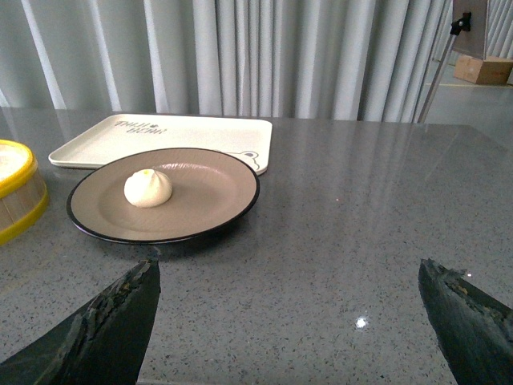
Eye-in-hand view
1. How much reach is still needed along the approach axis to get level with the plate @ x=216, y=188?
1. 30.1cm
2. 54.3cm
1
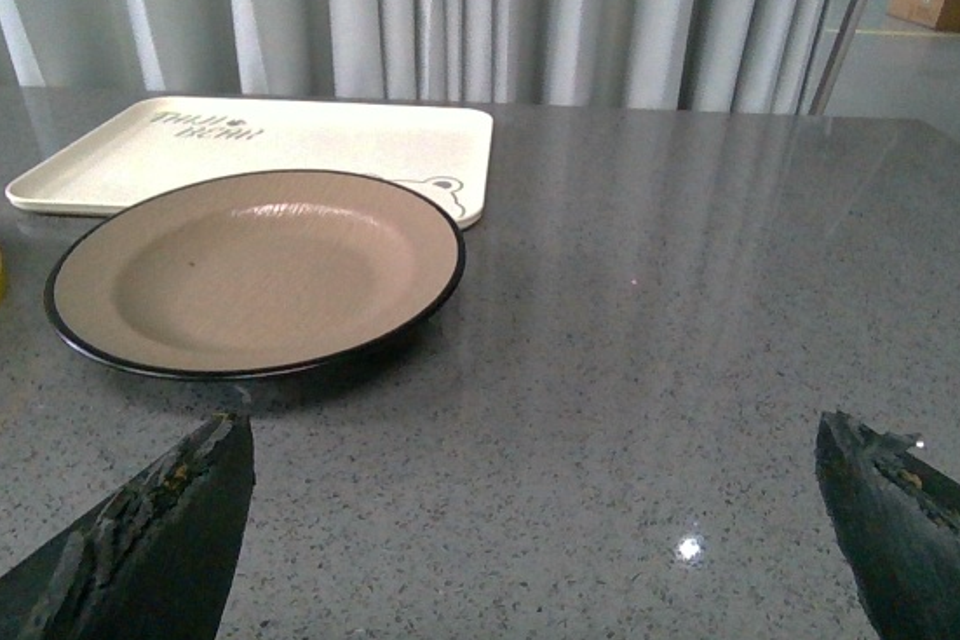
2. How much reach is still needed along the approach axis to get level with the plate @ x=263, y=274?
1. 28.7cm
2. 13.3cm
1
